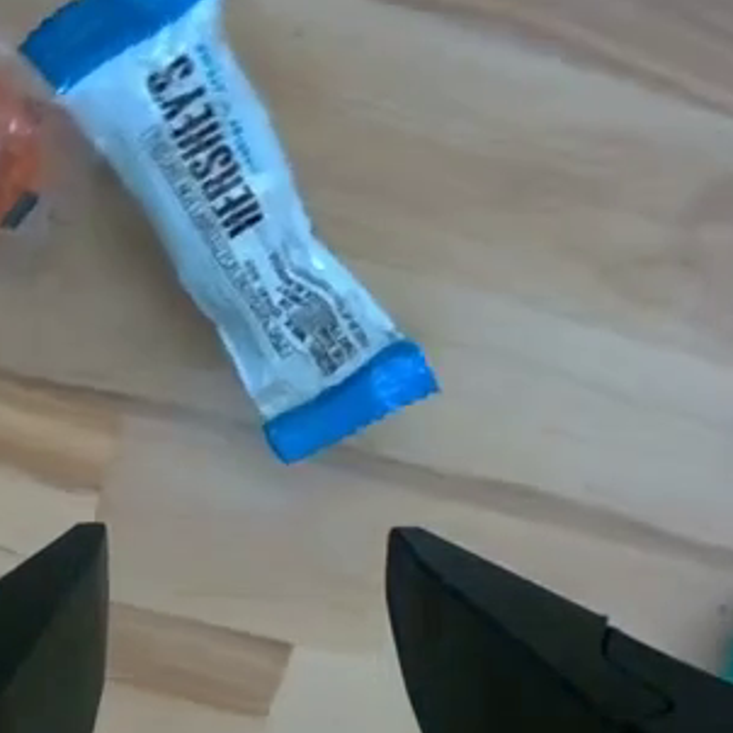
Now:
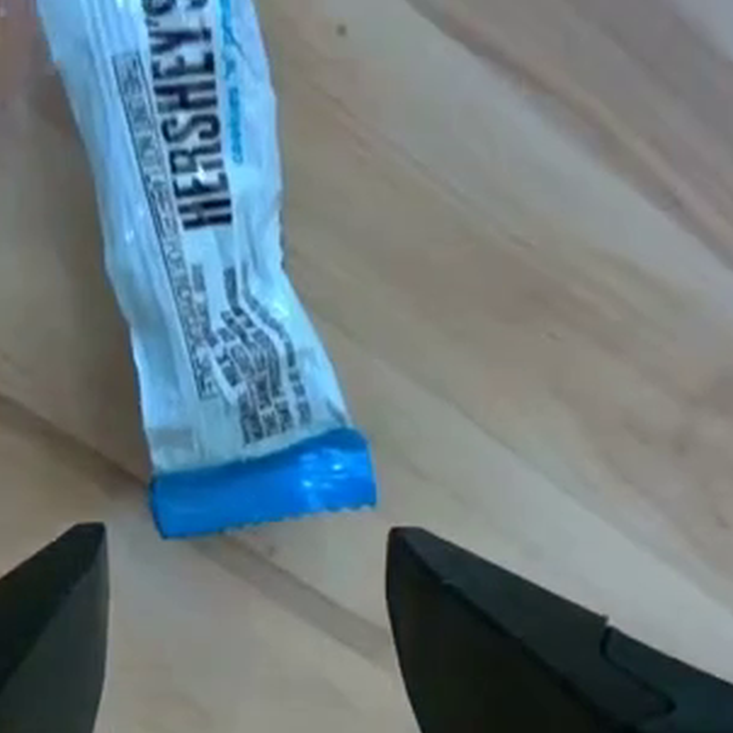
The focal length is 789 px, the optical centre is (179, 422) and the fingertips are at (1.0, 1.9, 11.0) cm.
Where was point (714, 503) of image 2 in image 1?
[727, 295]
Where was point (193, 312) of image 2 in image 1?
[257, 297]
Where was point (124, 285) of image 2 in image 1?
[201, 295]
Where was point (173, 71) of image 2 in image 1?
[186, 127]
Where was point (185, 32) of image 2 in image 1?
[185, 96]
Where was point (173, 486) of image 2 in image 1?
[282, 425]
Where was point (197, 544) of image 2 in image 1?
[313, 458]
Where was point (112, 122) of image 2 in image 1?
[155, 181]
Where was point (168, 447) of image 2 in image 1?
[270, 398]
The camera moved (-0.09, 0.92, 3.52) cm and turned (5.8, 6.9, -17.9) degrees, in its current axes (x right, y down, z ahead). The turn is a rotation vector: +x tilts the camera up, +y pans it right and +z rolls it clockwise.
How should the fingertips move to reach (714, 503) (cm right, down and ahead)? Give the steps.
In image 1: (727, 295)
Lens distortion: small
With the camera's turn undone = (727, 295) rotated by (-5.8, -6.9, 17.9) degrees = (597, 528)
Parallax in x = 597 − 714 = -117 px
Pixels from centre = 597 − 179 = 418 px
Depth = (focal length × move right − pixels from centre × move ahead) / parallax = (789 × (-0.09) − 418 × 3.52) / (-117) = (-71.01 − 1471.36) / (-117) = -1542.37 / (-117) = 13.2 cm
Right of the camera ≈ 9.1 cm
Down from the camera ≈ 1.4 cm
From the fingertips = (right, down, depth) − fingertips = (9.1, 1.4, 13.2) − (1.0, 1.9, 11.0) = (8.1, -0.5, 2.2) cm
Would the fingertips close on that exact spot? no
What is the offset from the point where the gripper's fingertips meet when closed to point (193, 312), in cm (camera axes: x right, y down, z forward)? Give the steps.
In image 1: (257, 297)
Lens distortion: small
With the camera's turn undone = (257, 297) rotated by (-5.8, -6.9, 17.9) degrees = (185, 392)
Parallax in y = 392 − 312 = 80 px
Pixels from centre = 392 − 422 = -30 px
Depth = (focal length × move down − pixels from centre × move ahead) / parallax = (789 × 0.92 − (-30) × 3.52) / 80 = (725.88 − (-105.6)) / 80 = 831.48 / 80 = 10.4 cm
Right of the camera = (x − centre x) × depth / focal length = (193 − 179) × 10.4 / 789 = 0.2 cm
Down from the camera = (y − centre y) × depth / focal length = (312 − 422) × 10.4 / 789 = -1.4 cm
From the fingertips = (right, down, depth) − fingertips = (0.2, -1.4, 10.4) − (1.0, 1.9, 11.0) = (-0.8, -3.3, -0.6) cm
Would the fingertips close on that exact spot? no
